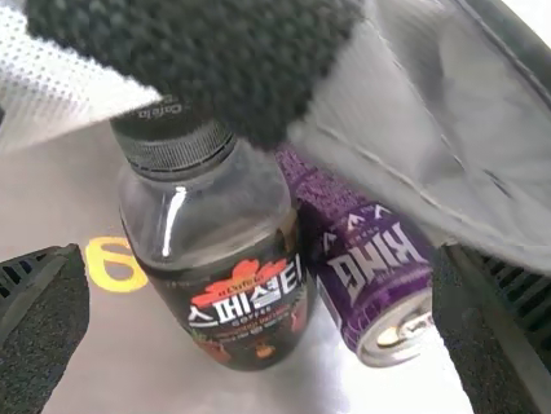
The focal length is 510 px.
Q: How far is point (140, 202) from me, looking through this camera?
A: 8 inches
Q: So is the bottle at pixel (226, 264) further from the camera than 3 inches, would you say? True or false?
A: True
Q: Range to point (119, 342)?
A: 11 inches
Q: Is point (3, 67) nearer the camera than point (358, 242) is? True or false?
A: True
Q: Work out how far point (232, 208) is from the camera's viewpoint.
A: 8 inches
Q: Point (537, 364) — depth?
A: 3 inches
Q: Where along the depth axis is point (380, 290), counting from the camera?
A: 8 inches
